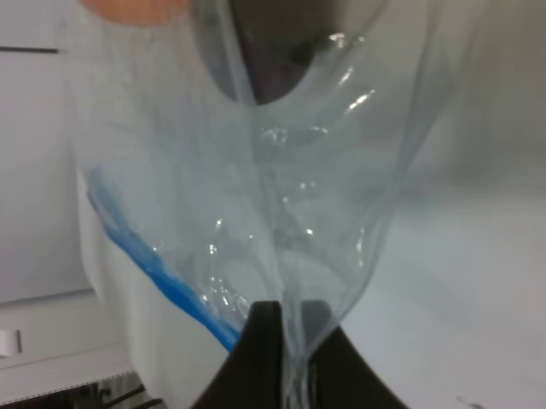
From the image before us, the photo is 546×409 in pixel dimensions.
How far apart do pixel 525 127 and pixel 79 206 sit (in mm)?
799

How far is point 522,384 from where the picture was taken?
0.161 m

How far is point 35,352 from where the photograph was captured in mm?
1444

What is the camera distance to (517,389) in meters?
0.162

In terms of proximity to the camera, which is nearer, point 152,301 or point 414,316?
point 414,316

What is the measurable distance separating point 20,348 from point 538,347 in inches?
59.95

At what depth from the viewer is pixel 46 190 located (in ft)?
2.757

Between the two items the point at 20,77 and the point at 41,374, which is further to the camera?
the point at 41,374

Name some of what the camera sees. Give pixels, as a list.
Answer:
- strip (162, 274)

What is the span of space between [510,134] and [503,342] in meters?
0.066

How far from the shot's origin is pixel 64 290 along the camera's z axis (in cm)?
92.1

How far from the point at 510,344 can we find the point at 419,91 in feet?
0.290

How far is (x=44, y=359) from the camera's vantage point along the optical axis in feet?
4.799

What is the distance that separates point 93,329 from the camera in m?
1.485

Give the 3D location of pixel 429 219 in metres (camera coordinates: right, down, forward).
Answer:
(0.057, 0.004, 0.184)

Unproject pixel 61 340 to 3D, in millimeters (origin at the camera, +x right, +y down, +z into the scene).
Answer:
(-589, 373, 1460)

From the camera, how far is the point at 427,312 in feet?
0.630

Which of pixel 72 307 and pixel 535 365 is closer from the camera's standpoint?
pixel 535 365
